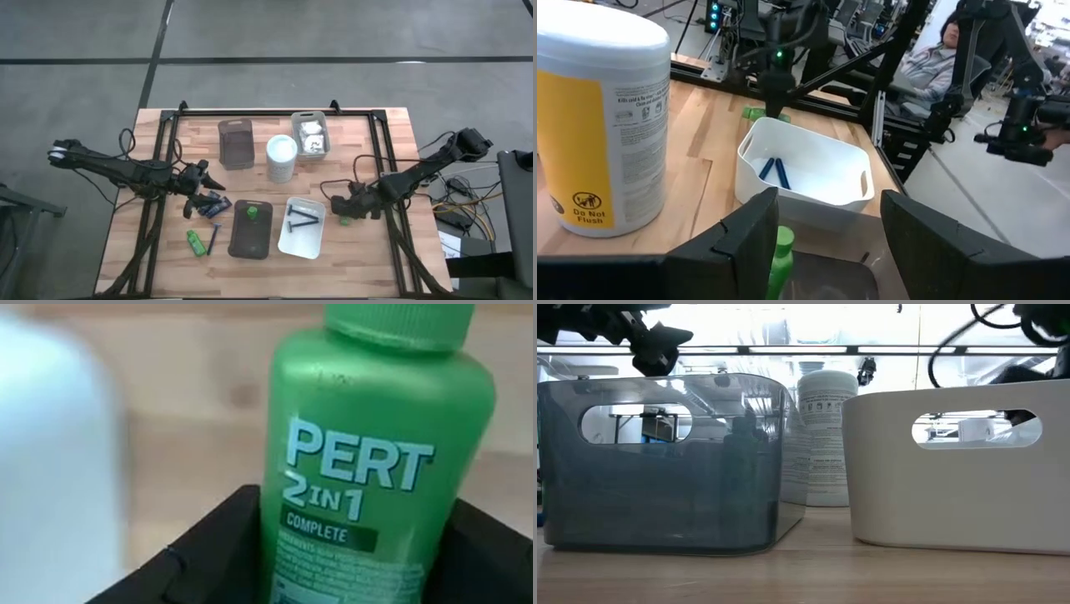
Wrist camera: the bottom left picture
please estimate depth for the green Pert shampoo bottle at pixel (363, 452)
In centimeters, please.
7.1cm
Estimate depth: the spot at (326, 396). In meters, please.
0.070m
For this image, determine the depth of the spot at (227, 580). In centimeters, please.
7.1cm
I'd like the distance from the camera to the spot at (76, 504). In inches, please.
6.2in
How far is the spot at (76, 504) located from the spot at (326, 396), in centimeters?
11.2cm
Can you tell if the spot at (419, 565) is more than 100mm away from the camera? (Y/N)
N
